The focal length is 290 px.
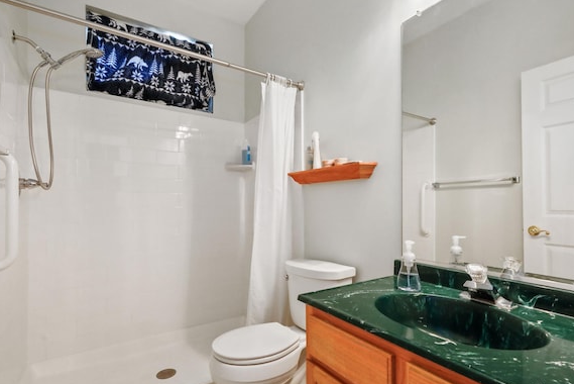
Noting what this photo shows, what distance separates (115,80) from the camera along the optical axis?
7.20 ft

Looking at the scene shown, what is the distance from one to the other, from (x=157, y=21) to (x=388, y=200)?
89.3 inches

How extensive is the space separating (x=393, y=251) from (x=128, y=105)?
211cm

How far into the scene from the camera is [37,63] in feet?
6.32

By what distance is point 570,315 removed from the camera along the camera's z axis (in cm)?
84

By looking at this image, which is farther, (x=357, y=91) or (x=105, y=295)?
(x=105, y=295)

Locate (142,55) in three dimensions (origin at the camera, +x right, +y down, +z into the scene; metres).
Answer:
(-1.15, -1.09, 2.34)

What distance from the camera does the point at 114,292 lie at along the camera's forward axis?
212cm

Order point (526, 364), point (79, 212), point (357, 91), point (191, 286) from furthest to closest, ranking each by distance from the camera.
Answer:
point (191, 286) > point (79, 212) > point (357, 91) > point (526, 364)

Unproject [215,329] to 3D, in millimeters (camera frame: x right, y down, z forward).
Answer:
(-612, 1177, 2451)

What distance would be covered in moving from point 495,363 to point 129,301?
91.0 inches

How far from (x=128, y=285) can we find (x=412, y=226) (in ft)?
6.67

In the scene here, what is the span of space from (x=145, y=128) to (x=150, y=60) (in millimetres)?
585

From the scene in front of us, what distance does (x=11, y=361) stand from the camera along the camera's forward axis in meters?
1.48

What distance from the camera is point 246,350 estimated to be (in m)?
1.31

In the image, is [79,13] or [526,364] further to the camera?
[79,13]

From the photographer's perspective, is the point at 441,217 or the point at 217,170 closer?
the point at 441,217

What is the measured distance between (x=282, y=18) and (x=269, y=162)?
45.4 inches

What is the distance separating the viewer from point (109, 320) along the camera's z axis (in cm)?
209

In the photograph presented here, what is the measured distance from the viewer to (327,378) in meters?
0.89

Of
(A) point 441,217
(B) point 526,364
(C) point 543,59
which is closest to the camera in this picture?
(B) point 526,364

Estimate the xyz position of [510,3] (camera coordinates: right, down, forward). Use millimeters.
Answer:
(775, -650, 1019)

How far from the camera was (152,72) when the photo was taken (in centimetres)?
237
